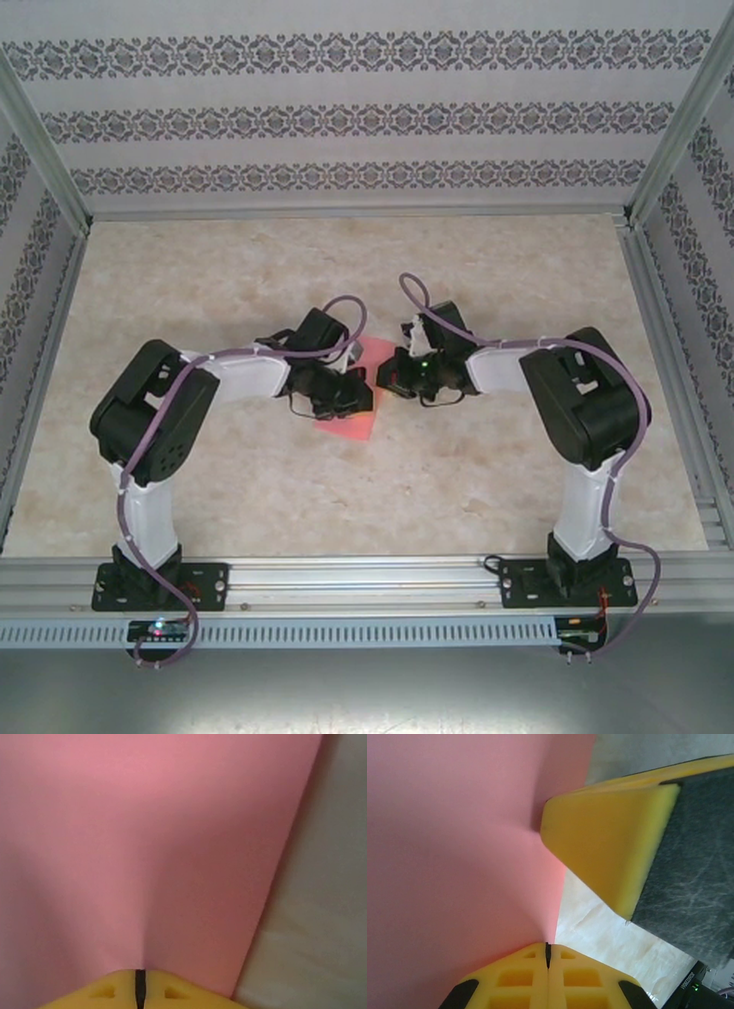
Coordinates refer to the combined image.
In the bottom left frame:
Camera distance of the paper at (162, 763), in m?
0.080 m
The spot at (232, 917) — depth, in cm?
7.9 cm
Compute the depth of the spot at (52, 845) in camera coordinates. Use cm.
11.3 cm
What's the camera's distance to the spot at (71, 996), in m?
0.079 m
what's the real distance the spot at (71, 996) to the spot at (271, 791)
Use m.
0.051 m
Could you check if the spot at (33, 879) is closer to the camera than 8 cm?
no
